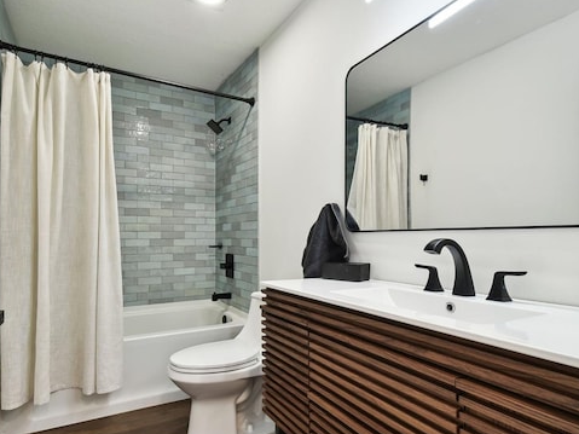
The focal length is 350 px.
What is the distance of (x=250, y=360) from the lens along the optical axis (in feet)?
5.84

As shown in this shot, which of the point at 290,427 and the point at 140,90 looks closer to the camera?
the point at 290,427

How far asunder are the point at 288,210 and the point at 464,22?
130 cm

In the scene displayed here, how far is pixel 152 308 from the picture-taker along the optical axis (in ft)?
9.47

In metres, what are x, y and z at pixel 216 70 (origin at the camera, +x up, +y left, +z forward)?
(1.26, 0.63, 2.96)

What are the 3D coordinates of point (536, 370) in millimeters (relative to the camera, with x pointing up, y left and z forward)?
(-277, -440, 653)

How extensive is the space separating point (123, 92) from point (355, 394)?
9.77ft

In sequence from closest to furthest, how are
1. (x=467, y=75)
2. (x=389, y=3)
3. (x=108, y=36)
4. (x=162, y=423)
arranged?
(x=467, y=75) < (x=389, y=3) < (x=162, y=423) < (x=108, y=36)

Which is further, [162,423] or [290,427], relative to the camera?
[162,423]

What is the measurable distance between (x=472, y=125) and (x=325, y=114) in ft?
2.66

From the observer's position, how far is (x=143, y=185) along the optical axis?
9.79 feet

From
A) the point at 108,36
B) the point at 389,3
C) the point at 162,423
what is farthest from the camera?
the point at 108,36

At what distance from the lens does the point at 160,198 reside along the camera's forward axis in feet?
10.0

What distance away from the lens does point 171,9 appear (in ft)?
6.95

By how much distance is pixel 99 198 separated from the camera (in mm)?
2048

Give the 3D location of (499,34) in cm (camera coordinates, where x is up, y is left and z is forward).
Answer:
(62, -71, 125)

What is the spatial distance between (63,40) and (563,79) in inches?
115

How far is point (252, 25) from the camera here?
7.66ft

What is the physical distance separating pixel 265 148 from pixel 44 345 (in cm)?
184

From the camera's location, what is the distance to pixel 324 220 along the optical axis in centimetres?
176

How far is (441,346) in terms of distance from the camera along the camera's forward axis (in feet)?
2.68

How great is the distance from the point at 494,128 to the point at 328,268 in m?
0.86

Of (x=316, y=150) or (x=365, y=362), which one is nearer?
(x=365, y=362)
